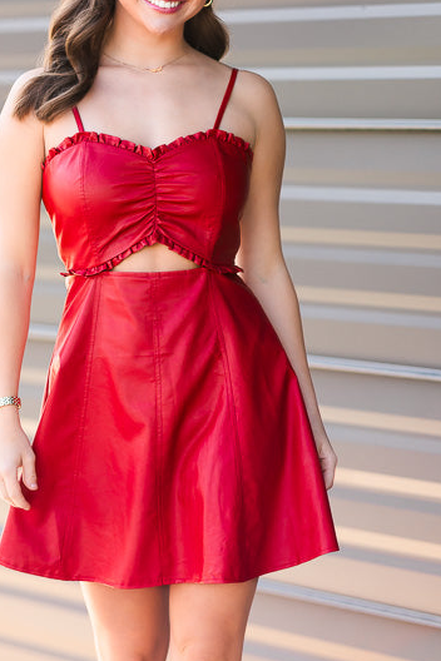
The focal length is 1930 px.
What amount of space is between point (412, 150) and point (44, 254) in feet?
4.32

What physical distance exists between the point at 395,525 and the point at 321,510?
2.46ft

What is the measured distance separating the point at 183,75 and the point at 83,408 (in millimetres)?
665

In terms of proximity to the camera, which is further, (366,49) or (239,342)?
(366,49)

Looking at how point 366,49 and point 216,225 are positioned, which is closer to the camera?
point 216,225

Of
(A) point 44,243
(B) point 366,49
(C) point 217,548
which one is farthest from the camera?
(A) point 44,243

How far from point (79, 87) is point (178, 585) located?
959 mm

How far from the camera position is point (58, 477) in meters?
3.66

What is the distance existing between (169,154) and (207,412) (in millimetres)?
484

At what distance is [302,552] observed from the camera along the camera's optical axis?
11.8 ft

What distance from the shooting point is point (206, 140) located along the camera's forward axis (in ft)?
11.9

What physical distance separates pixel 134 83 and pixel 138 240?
31 centimetres

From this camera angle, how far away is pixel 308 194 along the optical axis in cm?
446

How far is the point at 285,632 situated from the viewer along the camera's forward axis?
461 cm

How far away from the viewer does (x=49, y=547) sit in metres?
3.64

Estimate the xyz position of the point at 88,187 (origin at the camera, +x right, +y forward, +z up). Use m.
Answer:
(-0.24, 3.57, 0.26)

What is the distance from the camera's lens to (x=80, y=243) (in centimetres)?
365

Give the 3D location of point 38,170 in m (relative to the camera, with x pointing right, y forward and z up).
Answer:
(-0.35, 3.68, 0.30)

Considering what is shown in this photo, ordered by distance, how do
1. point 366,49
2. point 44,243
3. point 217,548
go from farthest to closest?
point 44,243
point 366,49
point 217,548

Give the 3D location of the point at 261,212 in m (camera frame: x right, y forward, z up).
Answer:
(0.08, 3.82, 0.23)

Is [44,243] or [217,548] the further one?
[44,243]

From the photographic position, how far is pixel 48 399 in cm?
367

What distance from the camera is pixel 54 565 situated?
3.63m
